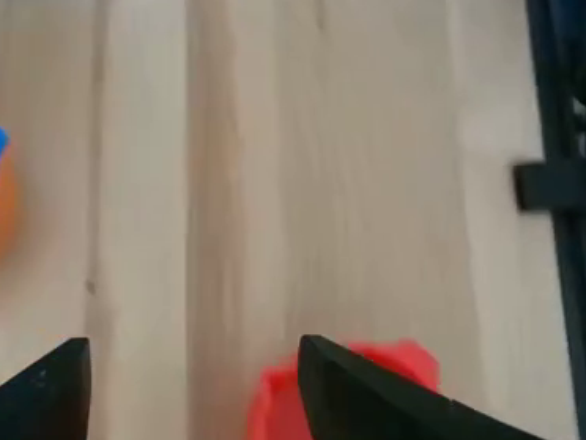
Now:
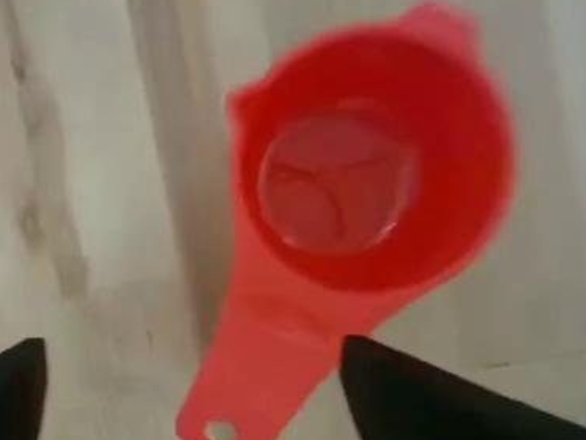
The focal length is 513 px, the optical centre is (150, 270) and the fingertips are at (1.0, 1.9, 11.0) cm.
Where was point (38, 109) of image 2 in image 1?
[101, 312]
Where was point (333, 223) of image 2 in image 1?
out of view
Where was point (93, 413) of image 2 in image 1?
out of view
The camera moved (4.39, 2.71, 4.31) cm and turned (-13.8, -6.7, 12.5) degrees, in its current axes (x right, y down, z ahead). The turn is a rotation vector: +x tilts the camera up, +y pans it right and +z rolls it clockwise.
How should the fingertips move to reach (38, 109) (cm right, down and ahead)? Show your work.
Match in image 1: (101, 312)
Lens distortion: small
Without the rotation = (101, 312) rotated by (13.8, 6.7, -12.5) degrees = (158, 192)
Shift in x = 158 - 38 = 120 px
Pixels from centre = 158 - 150 = 8 px
Depth = (focal length · move right - pixels from centre · move ahead) / shift = (513 · 4.39 - 8 · 4.31) / 120 = (2252.07 - 34.48) / 120 = 2217.59 / 120 = 18.5 cm
Right of the camera = (x - centre x) · depth / focal length = (38 - 150) · 18.5 / 513 = -4.0 cm
Down from the camera = (y - centre y) · depth / focal length = (109 - 270) · 18.5 / 513 = -5.8 cm
From the fingertips = (right, down, depth) - fingertips = (-4.0, -5.8, 18.5) - (1.0, 1.9, 11.0) = (-5.0, -7.7, 7.5) cm
Between the fingers? no
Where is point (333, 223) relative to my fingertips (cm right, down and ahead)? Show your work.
Match in image 1: out of view, so can't triangulate
Depth by eye ≈ 17.7 cm
Right of the camera = (x - centre x) · depth / focal length = (333 - 150) · 17.7 / 513 = 6.3 cm
Down from the camera = (y - centre y) · depth / focal length = (223 - 270) · 17.7 / 513 = -1.6 cm
From the fingertips = (right, down, depth) - fingertips = (6.3, -1.6, 17.7) - (1.0, 1.9, 11.0) = (5.3, -3.5, 6.7) cm
Between the fingers? no
